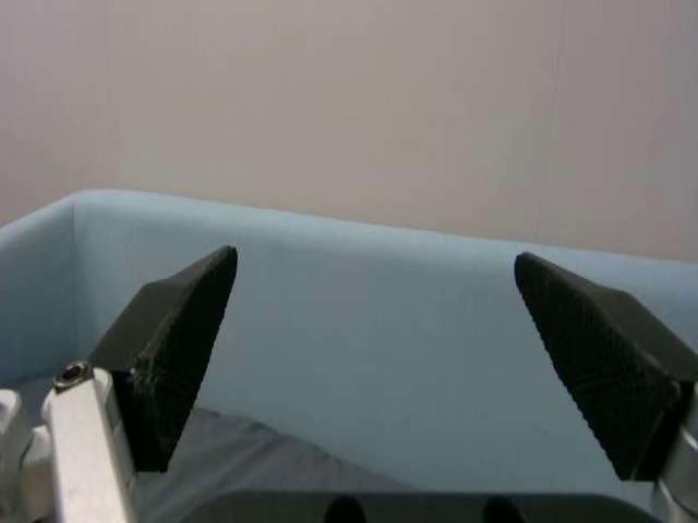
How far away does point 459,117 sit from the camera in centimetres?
44.1

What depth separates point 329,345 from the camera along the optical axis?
1.341 feet

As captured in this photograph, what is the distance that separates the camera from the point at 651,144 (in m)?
0.378

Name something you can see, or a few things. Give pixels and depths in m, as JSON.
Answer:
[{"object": "backrest", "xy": [371, 316], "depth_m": 0.385}]

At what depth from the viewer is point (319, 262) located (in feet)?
1.286

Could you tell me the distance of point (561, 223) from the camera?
41.2 cm

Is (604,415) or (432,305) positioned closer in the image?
(604,415)

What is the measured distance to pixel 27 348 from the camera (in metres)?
0.526

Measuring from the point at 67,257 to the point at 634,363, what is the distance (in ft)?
2.200

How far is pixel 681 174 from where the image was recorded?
0.372 metres

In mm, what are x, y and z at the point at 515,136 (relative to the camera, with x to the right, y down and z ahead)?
(203, -115, 421)

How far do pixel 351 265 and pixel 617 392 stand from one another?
0.303m

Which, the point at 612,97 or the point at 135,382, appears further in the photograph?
the point at 612,97

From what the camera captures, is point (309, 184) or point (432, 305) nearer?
point (432, 305)

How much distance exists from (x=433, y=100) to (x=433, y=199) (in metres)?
0.094

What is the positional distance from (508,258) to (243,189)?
15.56 inches

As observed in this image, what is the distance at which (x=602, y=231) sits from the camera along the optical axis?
0.399m

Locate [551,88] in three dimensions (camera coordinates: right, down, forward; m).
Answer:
(0.238, -0.152, 0.405)
